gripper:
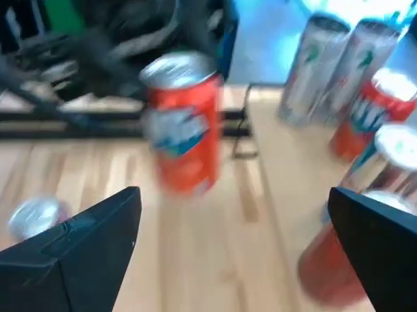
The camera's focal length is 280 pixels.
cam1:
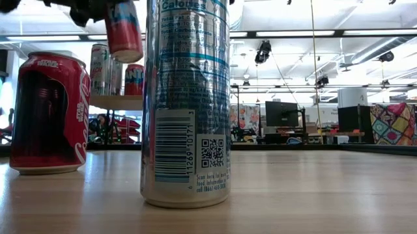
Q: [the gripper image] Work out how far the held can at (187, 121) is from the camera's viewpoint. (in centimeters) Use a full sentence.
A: From where the picture was taken, the held can at (187, 121) is about 21.9 cm away.
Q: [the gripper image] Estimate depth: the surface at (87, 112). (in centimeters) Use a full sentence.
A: From the lens, the surface at (87, 112) is about 61.1 cm away.
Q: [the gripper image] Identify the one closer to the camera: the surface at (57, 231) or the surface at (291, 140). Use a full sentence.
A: Weighing the surface at (57, 231) against the surface at (291, 140) for camera distance, the nearer is the surface at (57, 231).
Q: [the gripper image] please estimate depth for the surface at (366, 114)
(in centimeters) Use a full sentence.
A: From the lens, the surface at (366, 114) is about 33.4 cm away.
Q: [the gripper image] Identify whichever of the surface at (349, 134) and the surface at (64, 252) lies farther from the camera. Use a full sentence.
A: In terms of distance to the camera, between the surface at (349, 134) and the surface at (64, 252) the larger belongs to the surface at (349, 134).
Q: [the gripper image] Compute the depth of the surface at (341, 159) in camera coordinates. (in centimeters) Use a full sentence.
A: Judging by eye, the surface at (341, 159) is 39.6 cm from the camera.
